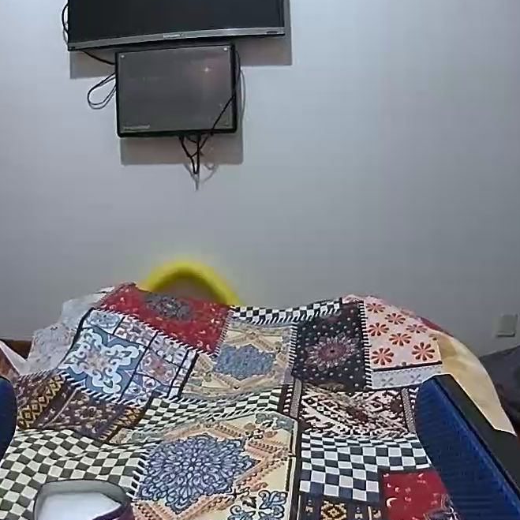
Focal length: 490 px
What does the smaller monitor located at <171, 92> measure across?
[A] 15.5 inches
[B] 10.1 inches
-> [A] 15.5 inches
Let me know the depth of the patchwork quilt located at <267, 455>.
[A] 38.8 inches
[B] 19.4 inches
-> [B] 19.4 inches
